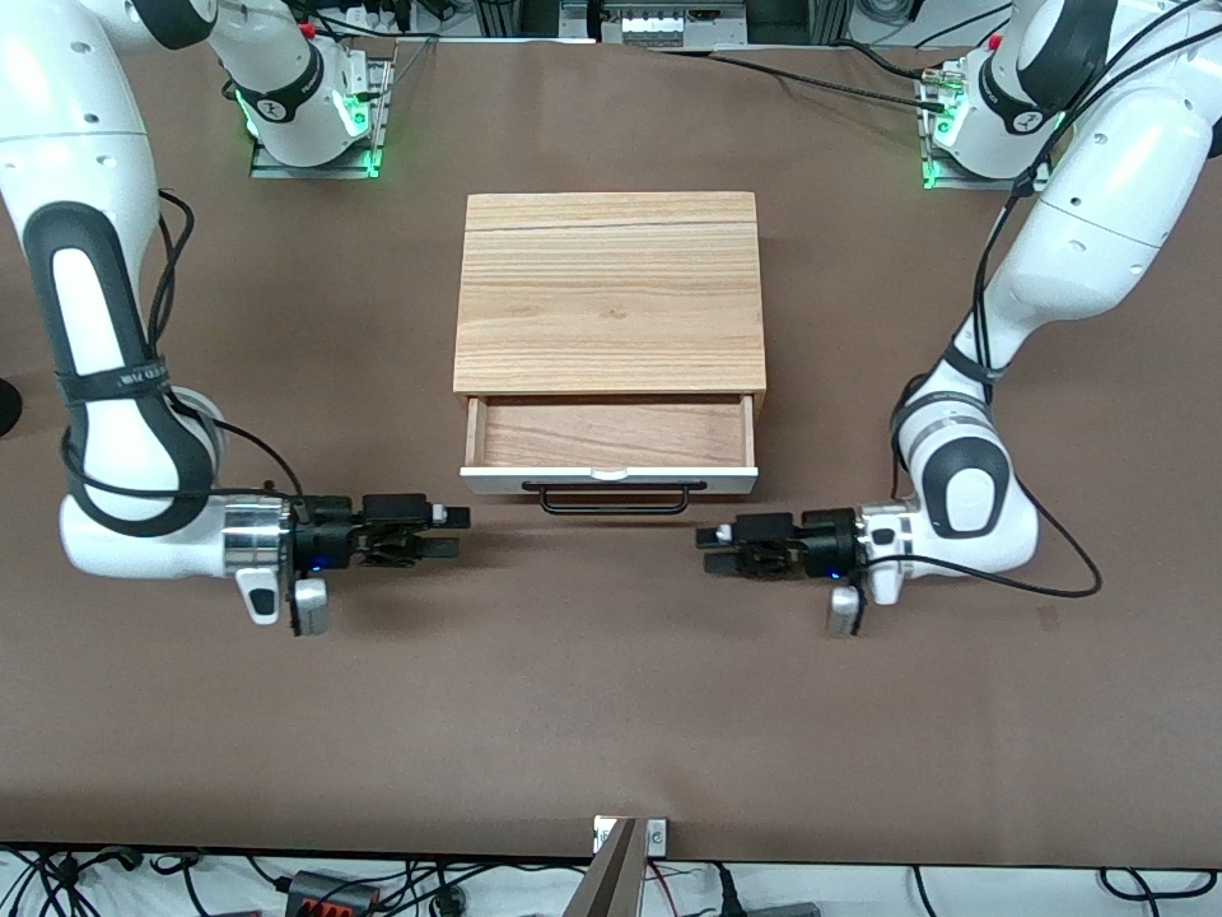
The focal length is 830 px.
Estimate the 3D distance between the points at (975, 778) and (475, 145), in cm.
112.3
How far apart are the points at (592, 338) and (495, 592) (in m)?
0.358
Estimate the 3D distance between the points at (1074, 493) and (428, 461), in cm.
86.4
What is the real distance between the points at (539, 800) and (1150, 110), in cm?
91.4
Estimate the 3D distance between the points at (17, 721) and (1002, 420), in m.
1.311
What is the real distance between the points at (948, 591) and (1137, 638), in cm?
23.8
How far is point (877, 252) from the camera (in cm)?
122.3
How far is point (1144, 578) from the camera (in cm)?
106.2
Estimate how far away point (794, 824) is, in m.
0.969
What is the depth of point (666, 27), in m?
2.218
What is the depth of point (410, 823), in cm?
97.1
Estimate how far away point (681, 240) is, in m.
0.978
